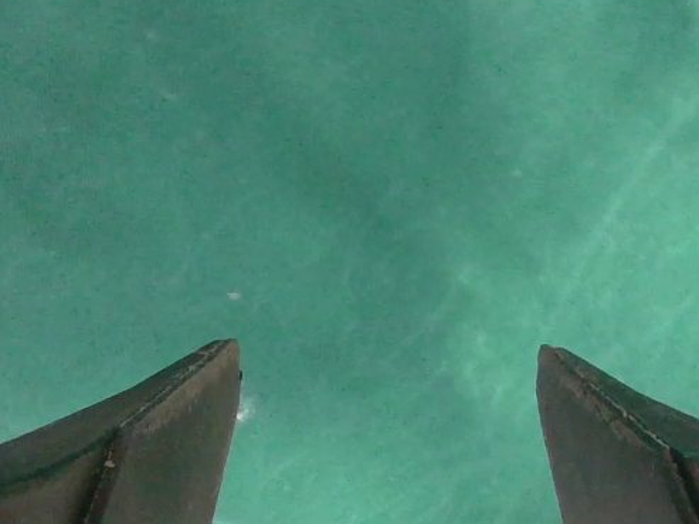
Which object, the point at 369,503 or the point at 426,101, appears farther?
the point at 369,503

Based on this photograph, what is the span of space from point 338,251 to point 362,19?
6.1 cm

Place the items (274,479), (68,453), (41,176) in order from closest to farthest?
(68,453) → (41,176) → (274,479)

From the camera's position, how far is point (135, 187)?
0.517 ft

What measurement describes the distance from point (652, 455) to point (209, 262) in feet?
0.409

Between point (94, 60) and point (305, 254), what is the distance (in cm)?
6.7

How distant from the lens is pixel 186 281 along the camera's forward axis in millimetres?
175

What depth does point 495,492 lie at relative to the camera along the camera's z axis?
0.237m

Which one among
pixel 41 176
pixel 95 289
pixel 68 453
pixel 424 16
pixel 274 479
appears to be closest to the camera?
pixel 68 453

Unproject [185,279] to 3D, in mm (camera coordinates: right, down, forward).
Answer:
(-46, 5, 175)

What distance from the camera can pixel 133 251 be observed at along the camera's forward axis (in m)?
0.170

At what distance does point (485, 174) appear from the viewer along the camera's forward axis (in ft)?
0.495

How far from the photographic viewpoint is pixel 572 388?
115 millimetres

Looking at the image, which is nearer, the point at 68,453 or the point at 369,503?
the point at 68,453

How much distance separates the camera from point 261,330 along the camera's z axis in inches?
7.33

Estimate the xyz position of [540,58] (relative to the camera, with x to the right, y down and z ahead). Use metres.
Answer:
(0.042, -0.045, 0.133)

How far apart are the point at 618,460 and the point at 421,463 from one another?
0.468 ft

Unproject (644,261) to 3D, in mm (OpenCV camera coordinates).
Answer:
(83, 0, 165)

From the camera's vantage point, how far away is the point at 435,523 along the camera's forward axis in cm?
24.6

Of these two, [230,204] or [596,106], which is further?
[230,204]

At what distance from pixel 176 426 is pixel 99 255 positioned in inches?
3.13

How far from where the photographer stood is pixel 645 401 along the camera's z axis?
0.099 m

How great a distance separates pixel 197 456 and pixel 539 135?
104mm
